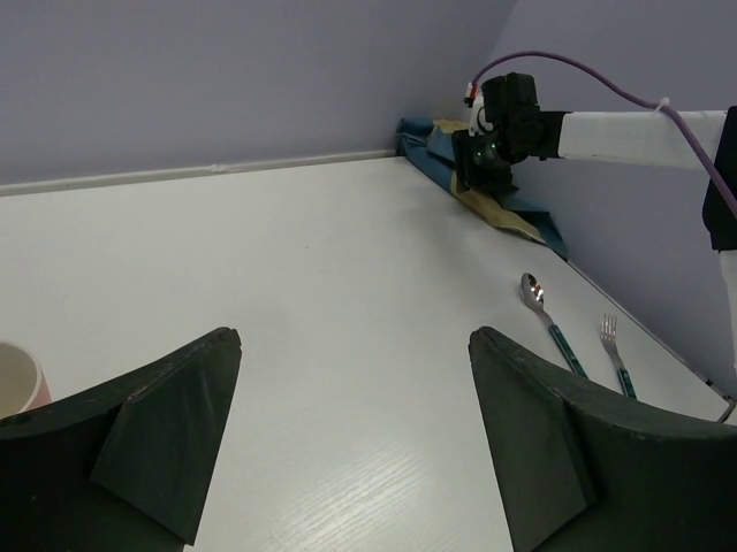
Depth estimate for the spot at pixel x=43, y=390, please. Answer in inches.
About 12.6 inches.
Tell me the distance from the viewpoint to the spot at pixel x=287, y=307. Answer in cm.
55.2 centimetres or so.
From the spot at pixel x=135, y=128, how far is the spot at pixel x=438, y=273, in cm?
Around 47.6 centimetres, point to point.
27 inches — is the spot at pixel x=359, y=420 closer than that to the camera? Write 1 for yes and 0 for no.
1
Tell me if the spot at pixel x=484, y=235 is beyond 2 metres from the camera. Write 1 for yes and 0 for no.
0
